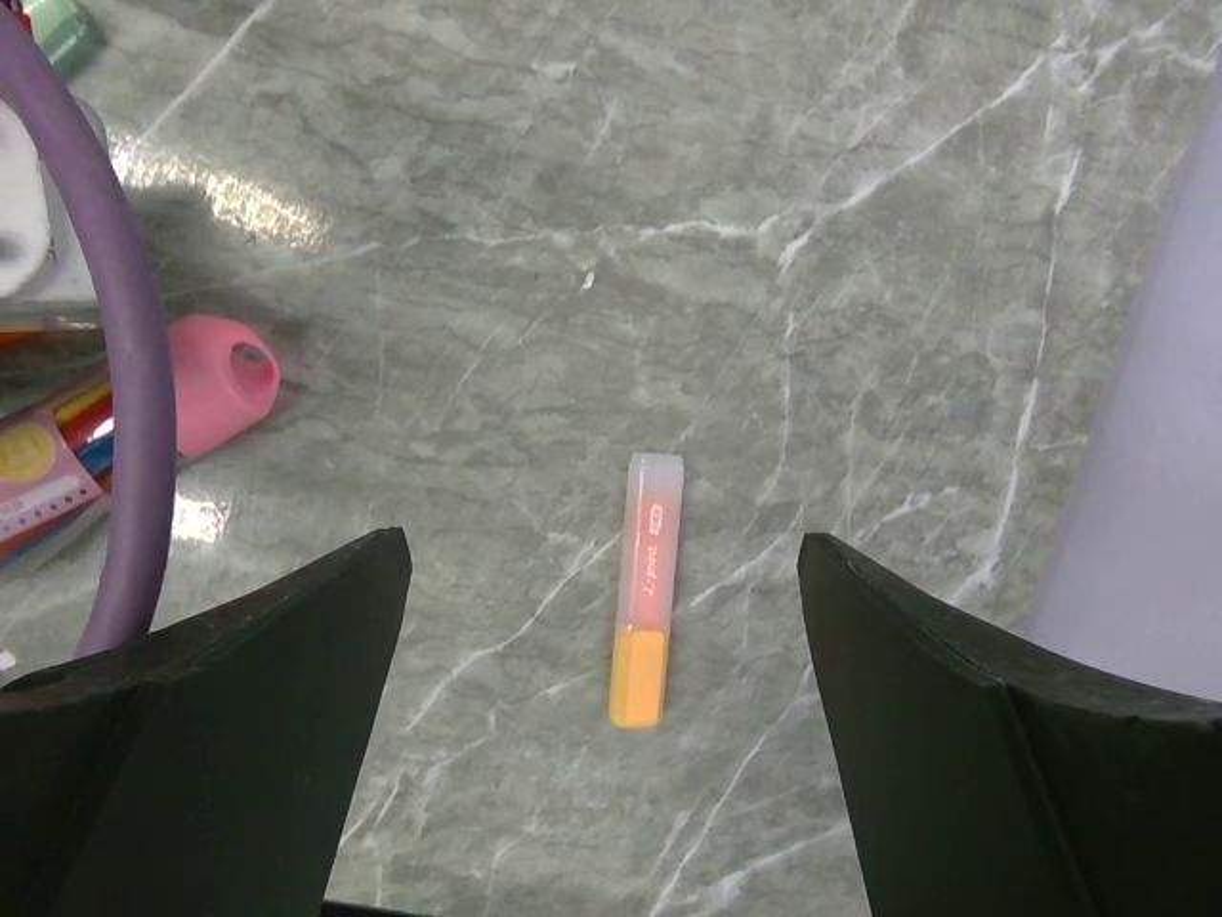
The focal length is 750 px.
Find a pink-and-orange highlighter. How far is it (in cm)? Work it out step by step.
Pixel: (655, 476)
Opposite edges: (634, 726), (658, 455)
Size in the image = sqrt((658 - 634)^2 + (726 - 455)^2) = 272 px
Real size ≈ 11.4 cm
Distance from the camera = focal length * real size / size in the image = 750 * 11.4 / 272 = 31.4 cm
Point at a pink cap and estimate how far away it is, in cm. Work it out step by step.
Pixel: (226, 373)
Opposite edges: (222, 319), (231, 437)
Size in the image = sqrt((231 - 222)^2 + (437 - 319)^2) = 118 px
Real size ≈ 4.2 cm
Distance from the camera = focal length * real size / size in the image = 750 * 4.2 / 118 = 26.7 cm
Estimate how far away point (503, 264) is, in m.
0.301
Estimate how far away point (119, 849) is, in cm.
6.8
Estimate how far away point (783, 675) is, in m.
0.346
